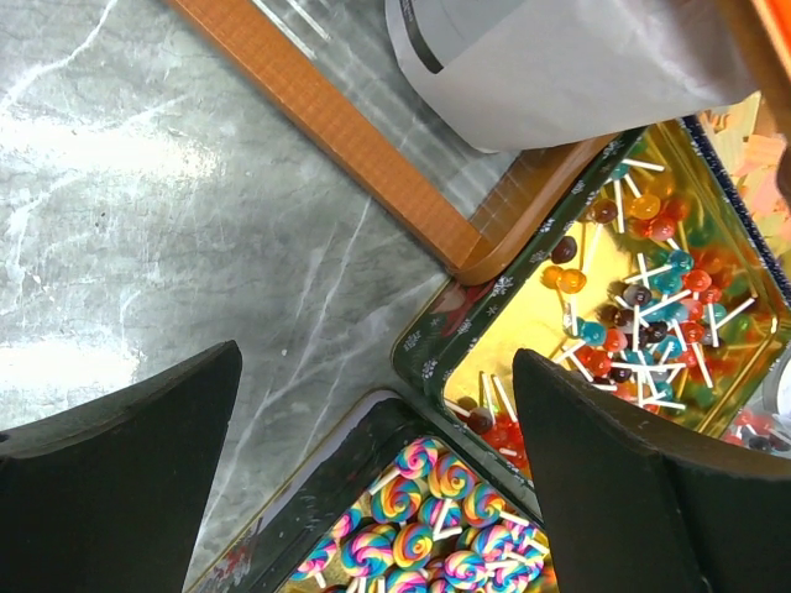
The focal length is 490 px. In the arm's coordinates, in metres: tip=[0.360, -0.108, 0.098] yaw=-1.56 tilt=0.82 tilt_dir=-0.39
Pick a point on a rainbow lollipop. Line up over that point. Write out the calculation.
Rainbow lollipop: at (418, 456)
Where the gripper would land: (313, 312)
Offset right in the image ≈ 0.051 m
Offset up in the image ≈ -0.077 m
Image right, in the arm's axes = (cos(yaw), sin(yaw)) = (cos(-1.56), sin(-1.56)) = (0.011, -1.000)
Image up, in the arm's axes = (-sin(yaw), cos(yaw)) = (1.000, 0.011)
Move = offset right × image right + offset up × image up = 0.051 × (0.011, -1.000) + (-0.077) × (1.000, 0.011) = (-0.076, -0.052) m
Goal = tip + move = (0.360, -0.108) + (-0.076, -0.052) = (0.284, -0.160) m
Length of the move = √((-0.076)² + (-0.052)²) = 0.092 m
Lined up before moving (within 0.02 m)? 0.092 ≥ 0.02, so no
